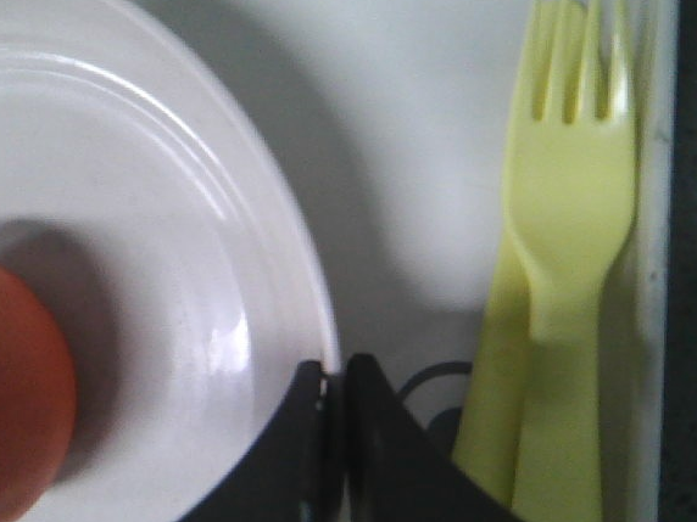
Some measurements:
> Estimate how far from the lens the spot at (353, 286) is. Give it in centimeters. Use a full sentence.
The spot at (353, 286) is at a depth of 14.3 cm.
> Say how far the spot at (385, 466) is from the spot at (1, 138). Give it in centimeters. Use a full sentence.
The estimated distance from the spot at (1, 138) to the spot at (385, 466) is 12.5 cm.
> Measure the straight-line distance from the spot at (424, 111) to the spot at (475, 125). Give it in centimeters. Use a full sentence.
The distance of the spot at (424, 111) from the spot at (475, 125) is about 1.3 cm.
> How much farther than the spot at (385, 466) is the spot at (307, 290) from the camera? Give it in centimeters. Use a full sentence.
From the camera, the spot at (307, 290) is more distant than the spot at (385, 466) by 4.8 cm.
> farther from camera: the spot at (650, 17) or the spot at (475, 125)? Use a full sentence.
Of the spot at (650, 17) and the spot at (475, 125), the one with the larger depth is the spot at (475, 125).
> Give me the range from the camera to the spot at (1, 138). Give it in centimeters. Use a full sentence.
The spot at (1, 138) lies at roughly 14.4 cm from the camera.
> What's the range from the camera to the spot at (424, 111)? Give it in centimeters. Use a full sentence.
Looking through the camera, the spot at (424, 111) is about 14.0 cm away.
